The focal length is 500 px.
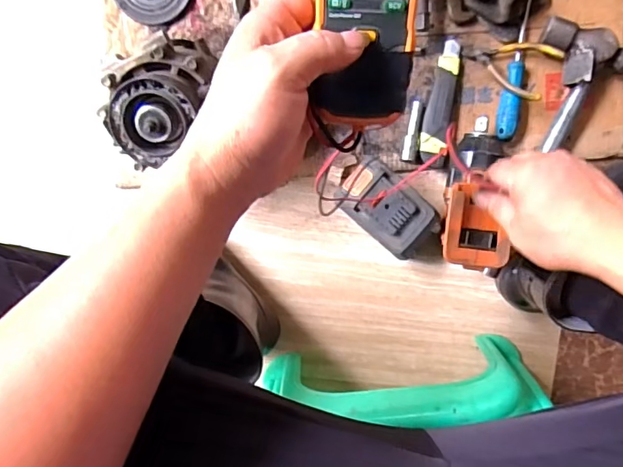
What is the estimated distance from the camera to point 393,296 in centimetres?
68.0

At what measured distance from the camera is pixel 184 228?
261 millimetres

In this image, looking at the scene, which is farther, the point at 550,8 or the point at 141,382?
the point at 550,8

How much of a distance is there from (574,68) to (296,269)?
0.44m

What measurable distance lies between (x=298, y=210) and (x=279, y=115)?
0.44 m

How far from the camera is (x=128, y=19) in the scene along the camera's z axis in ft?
2.29

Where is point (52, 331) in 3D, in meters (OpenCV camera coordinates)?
(-0.119, 0.046, 0.233)

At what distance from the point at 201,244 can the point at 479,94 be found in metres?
0.51

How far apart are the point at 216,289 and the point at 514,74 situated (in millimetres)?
465

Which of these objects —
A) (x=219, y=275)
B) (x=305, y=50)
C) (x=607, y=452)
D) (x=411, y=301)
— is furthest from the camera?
(x=411, y=301)

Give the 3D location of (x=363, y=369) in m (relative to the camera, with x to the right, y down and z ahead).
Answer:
(0.073, 0.192, 0.680)

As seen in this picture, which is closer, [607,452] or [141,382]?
[141,382]

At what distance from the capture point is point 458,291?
67.4 centimetres

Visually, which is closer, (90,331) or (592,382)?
(90,331)

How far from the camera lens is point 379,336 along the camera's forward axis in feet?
2.24

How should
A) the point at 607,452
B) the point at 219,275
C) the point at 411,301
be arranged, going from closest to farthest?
the point at 607,452, the point at 219,275, the point at 411,301

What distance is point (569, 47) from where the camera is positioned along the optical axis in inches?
24.08

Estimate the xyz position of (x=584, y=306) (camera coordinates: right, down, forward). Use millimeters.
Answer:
(294, 79, 513)

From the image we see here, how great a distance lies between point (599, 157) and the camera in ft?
2.12

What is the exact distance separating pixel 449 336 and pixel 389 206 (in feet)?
0.71

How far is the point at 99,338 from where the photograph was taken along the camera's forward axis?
0.772 ft

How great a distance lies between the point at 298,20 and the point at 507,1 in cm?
42.5

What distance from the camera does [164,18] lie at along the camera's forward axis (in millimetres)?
694
